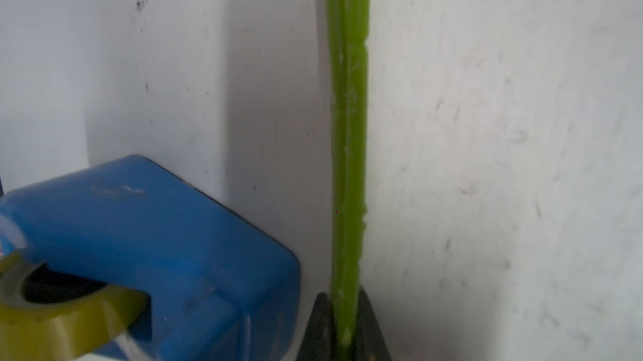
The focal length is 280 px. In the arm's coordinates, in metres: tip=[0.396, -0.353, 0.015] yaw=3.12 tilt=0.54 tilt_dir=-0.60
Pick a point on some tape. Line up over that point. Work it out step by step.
Tape: pixel (46, 315)
Going straight down, the gripper lands at: (346, 295)
Error right in the picture: about -0.075 m
Error up in the picture: about 0.005 m (measured parallel to the ground, though from here the point appears below the landing spot)
Picture right, in the arm's axes = (cos(yaw), sin(yaw)) = (cos(3.12), sin(3.12)) = (-1.000, 0.022)
Picture up, in the arm's axes = (-sin(yaw), cos(yaw)) = (-0.022, -1.000)
Move = error right * picture right + error up * picture up = -0.075 * (-1.000, 0.022) + 0.005 * (-0.022, -1.000) = (0.075, -0.007) m
Goal = tip + move = (0.396, -0.353) + (0.075, -0.007) = (0.471, -0.360) m
Distance to move = sqrt(0.075^2 + (-0.007)^2) = 0.075 m
Lined up before the move (within 0.02 m)? 0.075 >= 0.02, so no
